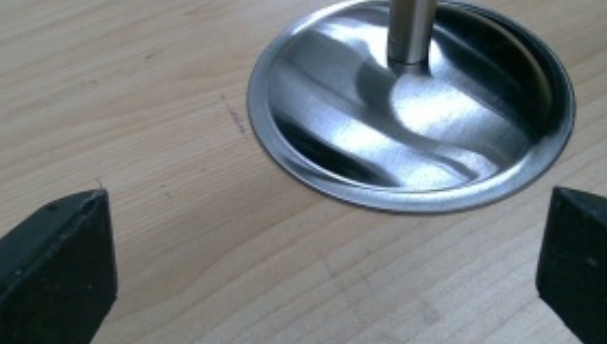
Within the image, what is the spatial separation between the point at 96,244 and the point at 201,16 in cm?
22.2

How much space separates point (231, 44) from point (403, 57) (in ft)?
0.310

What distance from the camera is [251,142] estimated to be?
0.211 meters

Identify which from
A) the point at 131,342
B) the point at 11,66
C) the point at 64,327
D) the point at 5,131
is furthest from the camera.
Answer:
the point at 11,66

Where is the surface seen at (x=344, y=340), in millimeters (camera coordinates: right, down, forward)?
(13, 55, 154)

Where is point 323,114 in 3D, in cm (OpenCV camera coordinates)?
(0.8, -2.6, 21.1)

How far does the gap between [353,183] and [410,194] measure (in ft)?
0.072

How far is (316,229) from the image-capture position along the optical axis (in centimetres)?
18.1

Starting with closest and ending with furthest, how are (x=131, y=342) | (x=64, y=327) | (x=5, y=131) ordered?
(x=64, y=327) < (x=131, y=342) < (x=5, y=131)

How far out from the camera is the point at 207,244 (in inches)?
7.07

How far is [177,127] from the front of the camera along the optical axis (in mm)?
220

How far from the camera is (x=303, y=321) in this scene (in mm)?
158

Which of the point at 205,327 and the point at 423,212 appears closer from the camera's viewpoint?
the point at 205,327

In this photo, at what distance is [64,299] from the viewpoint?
0.072 m

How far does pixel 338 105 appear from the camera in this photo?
21.3cm

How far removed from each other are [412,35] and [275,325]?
135 millimetres

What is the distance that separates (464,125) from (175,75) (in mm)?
145

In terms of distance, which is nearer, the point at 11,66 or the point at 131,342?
the point at 131,342

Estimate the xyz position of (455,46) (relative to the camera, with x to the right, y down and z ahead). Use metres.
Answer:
(0.072, -0.059, 0.230)

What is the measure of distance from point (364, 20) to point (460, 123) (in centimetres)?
8.4

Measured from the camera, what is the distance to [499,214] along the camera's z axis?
18.0cm

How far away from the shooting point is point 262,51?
25.1cm

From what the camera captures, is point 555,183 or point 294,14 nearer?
point 555,183
